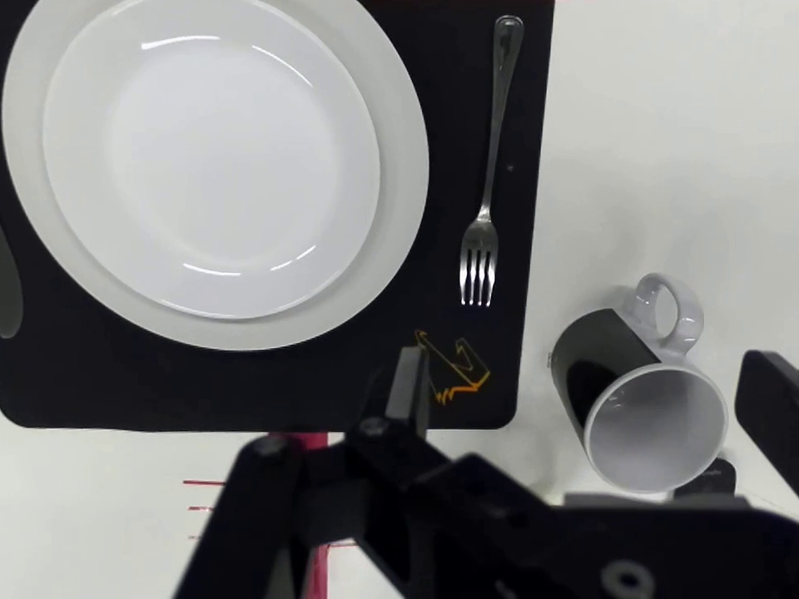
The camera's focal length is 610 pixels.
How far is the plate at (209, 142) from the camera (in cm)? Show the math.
True span: about 19.0 cm
Edge pixels: (45, 159), (378, 159)
Span in the image = 378 - 45 = 333 px
Depth = focal length * true span / span in the image = 610 * 19.0 / 333 = 34.8 cm
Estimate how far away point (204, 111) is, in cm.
36.7
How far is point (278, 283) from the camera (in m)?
0.40
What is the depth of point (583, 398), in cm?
36.2
